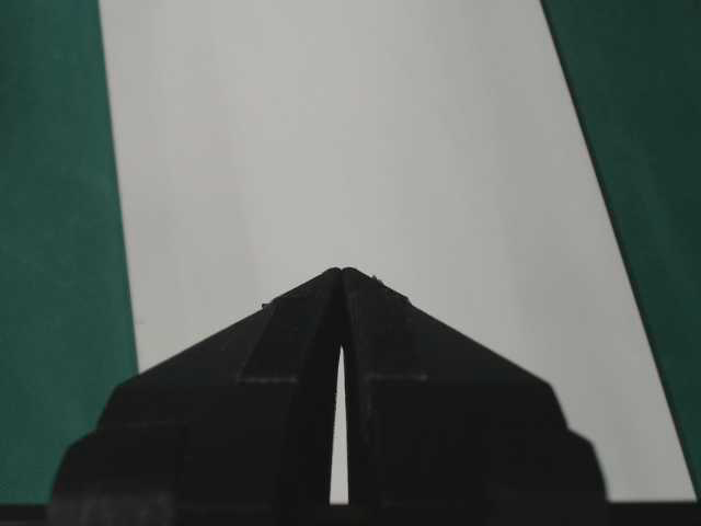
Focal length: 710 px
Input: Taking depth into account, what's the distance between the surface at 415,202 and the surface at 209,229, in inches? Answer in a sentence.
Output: The distance separating the surface at 415,202 and the surface at 209,229 is roughly 3.8 inches.
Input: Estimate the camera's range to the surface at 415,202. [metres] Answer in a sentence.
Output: In this image, the depth of the surface at 415,202 is roughly 0.334 metres.
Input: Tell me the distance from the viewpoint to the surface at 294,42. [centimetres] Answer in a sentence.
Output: The surface at 294,42 sits 35.8 centimetres from the camera.
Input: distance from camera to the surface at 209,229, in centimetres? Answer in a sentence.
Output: In this image, the depth of the surface at 209,229 is roughly 32.5 centimetres.
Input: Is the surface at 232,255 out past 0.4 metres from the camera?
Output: No
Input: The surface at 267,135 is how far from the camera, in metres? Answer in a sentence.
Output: The camera is separated from the surface at 267,135 by 0.341 metres.
